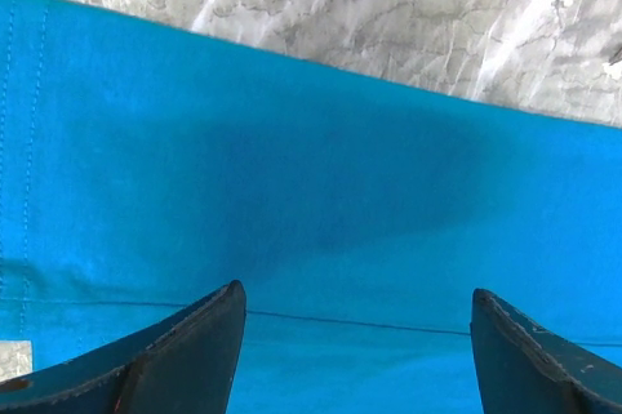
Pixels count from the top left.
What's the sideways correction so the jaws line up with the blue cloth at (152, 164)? 6.2 cm left.
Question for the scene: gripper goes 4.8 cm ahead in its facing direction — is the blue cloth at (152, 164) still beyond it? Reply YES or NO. NO.
